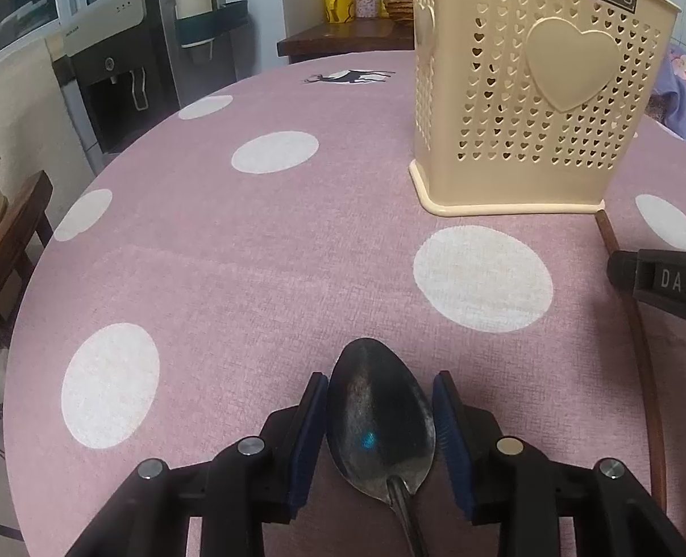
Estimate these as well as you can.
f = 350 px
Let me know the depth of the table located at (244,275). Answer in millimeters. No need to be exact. 174 mm
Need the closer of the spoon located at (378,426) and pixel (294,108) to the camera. the spoon located at (378,426)
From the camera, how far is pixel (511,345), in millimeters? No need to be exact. 133 mm
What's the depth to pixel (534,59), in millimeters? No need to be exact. 116 mm
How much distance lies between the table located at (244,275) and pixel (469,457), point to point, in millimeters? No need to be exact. 138 mm
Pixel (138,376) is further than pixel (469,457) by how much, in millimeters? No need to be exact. 69 mm
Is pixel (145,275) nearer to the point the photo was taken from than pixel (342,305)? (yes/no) no
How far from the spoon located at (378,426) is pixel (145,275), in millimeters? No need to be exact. 160 mm
